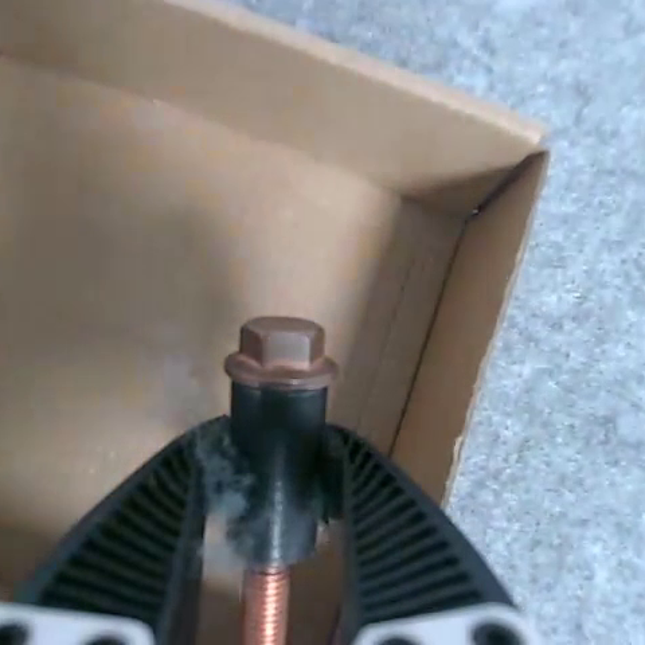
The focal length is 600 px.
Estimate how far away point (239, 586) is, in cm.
17.1
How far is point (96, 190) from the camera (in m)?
0.186
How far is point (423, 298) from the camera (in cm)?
18.7
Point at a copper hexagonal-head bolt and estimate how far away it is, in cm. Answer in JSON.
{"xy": [281, 352], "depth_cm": 10.9}
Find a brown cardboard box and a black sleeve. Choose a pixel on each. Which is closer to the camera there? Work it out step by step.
Brown cardboard box: pixel (454, 135), depth ≈ 14.9 cm
Black sleeve: pixel (273, 499), depth ≈ 10.8 cm
Depths: 10.8 < 14.9
Closer: black sleeve
